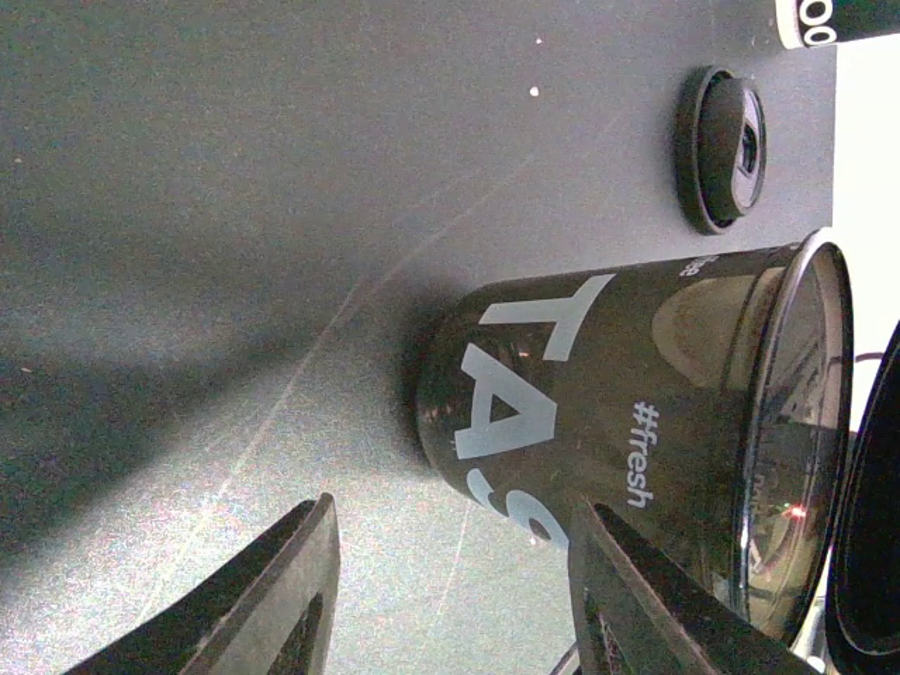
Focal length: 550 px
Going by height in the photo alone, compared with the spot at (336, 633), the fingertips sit higher.
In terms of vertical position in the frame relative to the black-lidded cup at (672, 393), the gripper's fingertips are further down.
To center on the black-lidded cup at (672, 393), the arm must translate right.
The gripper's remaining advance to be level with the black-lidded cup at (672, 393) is 0.8 cm.
